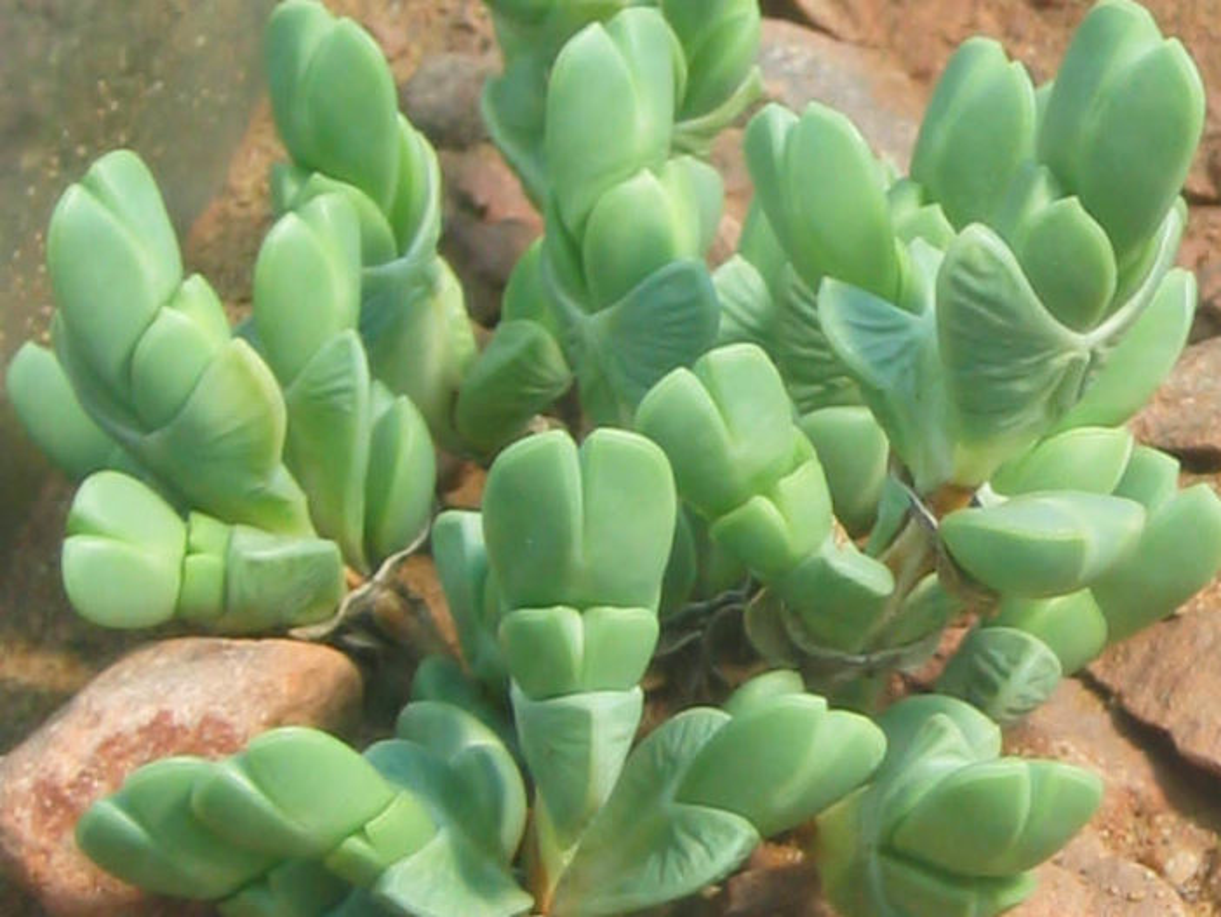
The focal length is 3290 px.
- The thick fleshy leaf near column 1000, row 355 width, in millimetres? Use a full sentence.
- For the thick fleshy leaf near column 1000, row 355, the width is 13 mm.
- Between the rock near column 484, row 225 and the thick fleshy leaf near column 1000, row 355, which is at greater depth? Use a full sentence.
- Looking at the rock near column 484, row 225 and the thick fleshy leaf near column 1000, row 355, the one further back is the rock.
